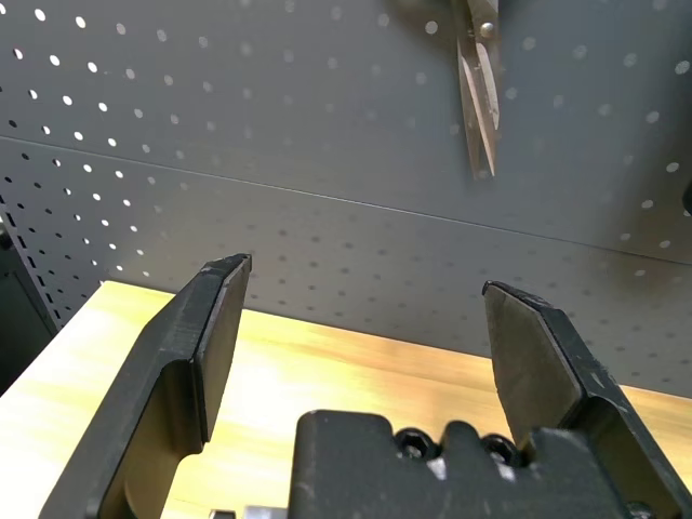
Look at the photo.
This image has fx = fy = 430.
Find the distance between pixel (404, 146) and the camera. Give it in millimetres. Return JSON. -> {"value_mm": 242}
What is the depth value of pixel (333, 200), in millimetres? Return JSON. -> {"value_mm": 277}
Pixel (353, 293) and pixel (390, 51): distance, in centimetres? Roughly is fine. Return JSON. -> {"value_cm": 18}
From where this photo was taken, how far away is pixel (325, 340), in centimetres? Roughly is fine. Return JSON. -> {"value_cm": 34}
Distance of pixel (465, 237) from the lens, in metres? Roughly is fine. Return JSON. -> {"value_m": 0.28}
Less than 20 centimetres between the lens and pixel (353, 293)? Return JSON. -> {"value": false}
